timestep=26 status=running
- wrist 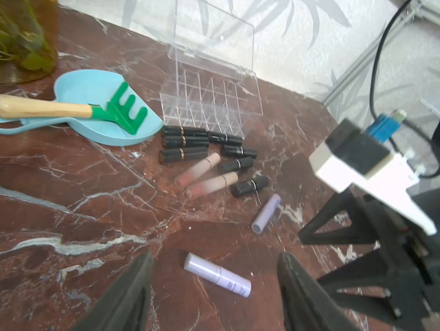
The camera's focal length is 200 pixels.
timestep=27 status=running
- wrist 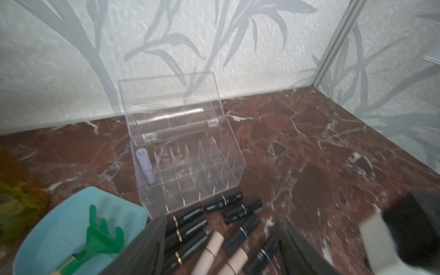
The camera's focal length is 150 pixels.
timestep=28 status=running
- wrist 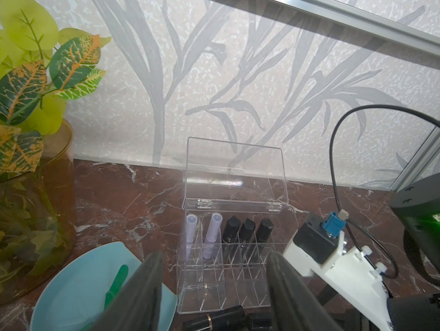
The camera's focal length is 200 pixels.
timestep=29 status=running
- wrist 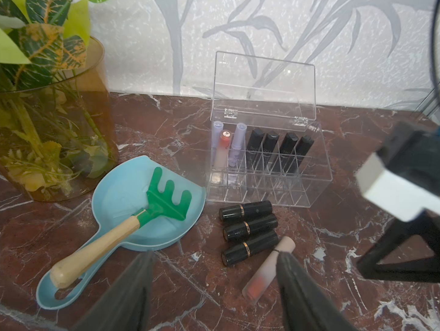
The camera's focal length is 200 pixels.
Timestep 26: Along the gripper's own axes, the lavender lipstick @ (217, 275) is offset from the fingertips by 0.00 meters right, 0.14 meters down and 0.08 meters forward.
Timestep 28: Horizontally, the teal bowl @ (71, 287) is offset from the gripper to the left.
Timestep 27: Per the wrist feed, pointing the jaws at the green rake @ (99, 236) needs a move down.
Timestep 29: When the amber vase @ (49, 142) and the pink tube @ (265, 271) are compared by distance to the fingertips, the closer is the pink tube.
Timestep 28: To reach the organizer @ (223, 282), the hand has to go right.
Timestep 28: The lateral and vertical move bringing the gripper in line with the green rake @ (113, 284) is 0.13 meters left and 0.18 meters down.
